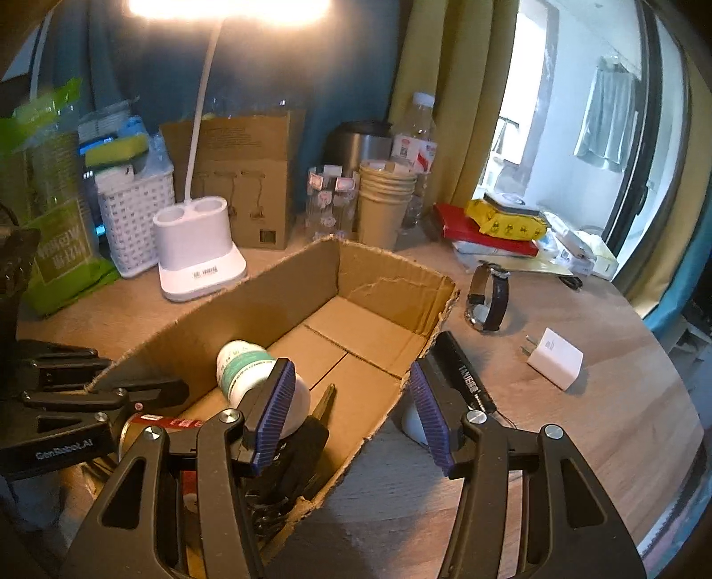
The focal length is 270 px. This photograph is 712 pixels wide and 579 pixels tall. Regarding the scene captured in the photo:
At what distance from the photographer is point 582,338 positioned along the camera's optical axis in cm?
26.7

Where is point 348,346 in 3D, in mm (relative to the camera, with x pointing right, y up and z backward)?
(-3, -46, -229)

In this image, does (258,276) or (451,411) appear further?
(258,276)

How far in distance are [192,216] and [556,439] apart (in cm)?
32.8

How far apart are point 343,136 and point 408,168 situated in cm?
10.2

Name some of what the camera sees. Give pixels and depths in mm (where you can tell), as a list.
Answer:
- long black bar (464, 378): 198 mm
- smooth white charger block (553, 358): 207 mm
- strapped watch (487, 295)

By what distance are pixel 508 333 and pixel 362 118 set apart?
1.160ft

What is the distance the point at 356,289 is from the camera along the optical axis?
266 mm

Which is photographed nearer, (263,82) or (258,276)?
(258,276)

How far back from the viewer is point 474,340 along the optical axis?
10.07 inches

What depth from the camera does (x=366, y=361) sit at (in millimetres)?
220

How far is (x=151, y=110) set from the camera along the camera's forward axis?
0.29 meters

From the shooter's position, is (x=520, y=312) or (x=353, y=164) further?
(x=353, y=164)

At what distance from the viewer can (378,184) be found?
11.96 inches

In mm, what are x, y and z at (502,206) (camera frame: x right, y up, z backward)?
(223, 126, -353)

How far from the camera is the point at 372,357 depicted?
0.22 m

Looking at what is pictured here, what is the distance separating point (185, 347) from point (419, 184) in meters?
0.36

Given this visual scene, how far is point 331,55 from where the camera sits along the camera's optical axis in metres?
0.27
